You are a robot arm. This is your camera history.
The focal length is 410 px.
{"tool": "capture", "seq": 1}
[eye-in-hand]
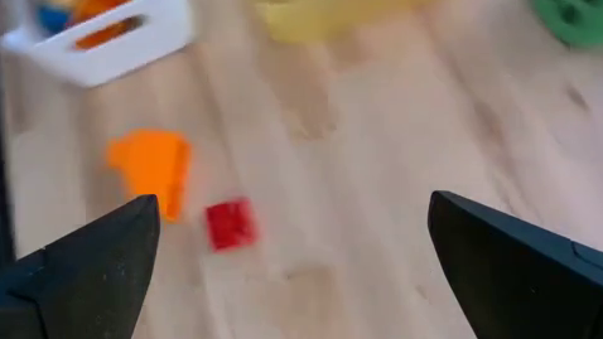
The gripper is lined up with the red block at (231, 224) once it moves 3 cm to the left and 10 cm down.
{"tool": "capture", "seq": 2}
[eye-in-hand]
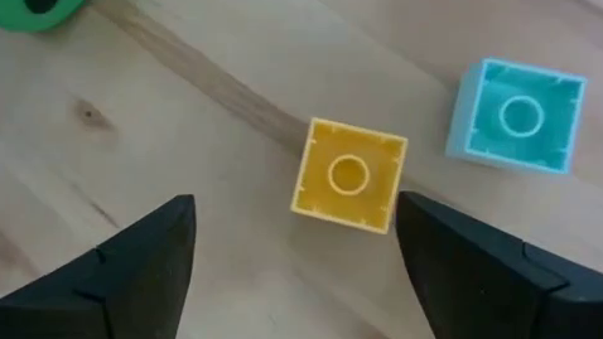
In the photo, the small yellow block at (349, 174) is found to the right of the gripper.
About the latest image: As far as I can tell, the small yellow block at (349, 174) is 14 cm from the camera.
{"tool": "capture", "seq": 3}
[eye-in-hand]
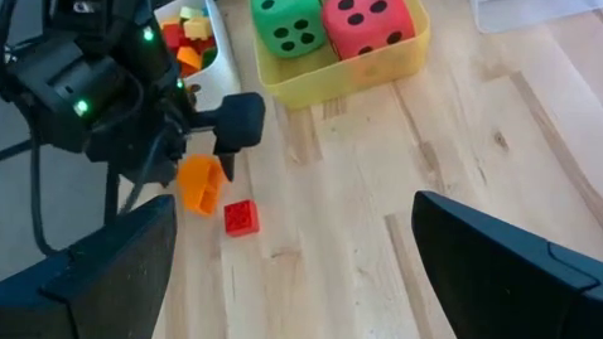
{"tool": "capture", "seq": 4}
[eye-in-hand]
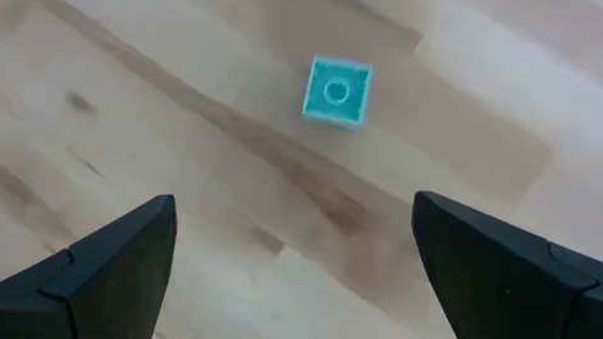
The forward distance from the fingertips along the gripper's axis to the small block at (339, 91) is 12 cm.
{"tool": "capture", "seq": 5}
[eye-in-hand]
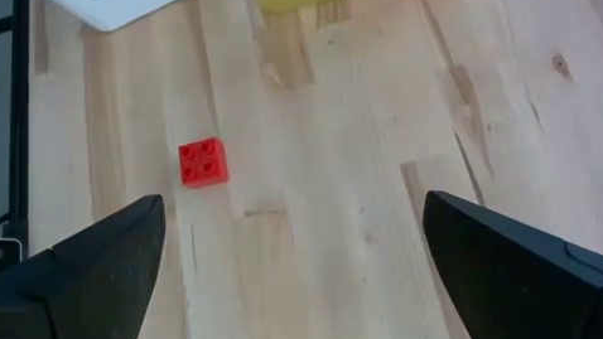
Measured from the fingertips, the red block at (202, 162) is 22 cm away.
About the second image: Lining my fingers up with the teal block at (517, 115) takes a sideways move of 7 cm to the right.
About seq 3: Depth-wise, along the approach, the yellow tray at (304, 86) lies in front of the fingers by 36 cm.
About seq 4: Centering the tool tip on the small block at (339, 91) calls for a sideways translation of 3 cm to the right.
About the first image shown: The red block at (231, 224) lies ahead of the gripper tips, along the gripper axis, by 16 cm.
